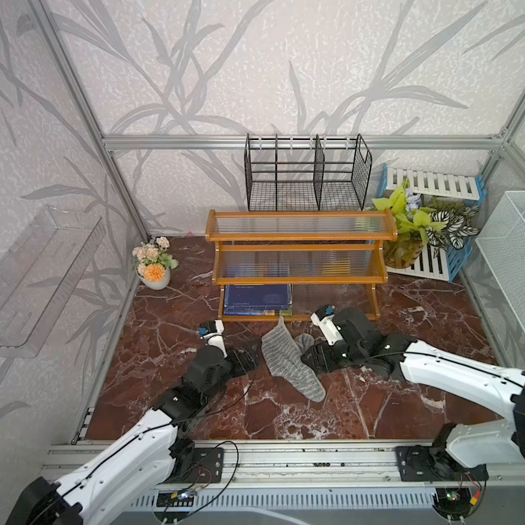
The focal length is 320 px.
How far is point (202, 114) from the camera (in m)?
0.921
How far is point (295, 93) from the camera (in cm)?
87.9
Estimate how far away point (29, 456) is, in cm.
71.8
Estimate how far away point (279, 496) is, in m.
0.716
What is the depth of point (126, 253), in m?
1.138
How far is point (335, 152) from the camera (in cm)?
102.0
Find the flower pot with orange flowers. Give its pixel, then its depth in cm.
(154, 264), 99.5 cm
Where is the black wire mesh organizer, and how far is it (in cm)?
(283, 174), 107.3 cm
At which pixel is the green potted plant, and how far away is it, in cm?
(419, 225), 92.4 cm
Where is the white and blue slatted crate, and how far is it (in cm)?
(469, 191), 97.4 cm
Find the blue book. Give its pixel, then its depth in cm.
(276, 300), 99.5 cm
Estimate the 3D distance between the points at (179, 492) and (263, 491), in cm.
18.6
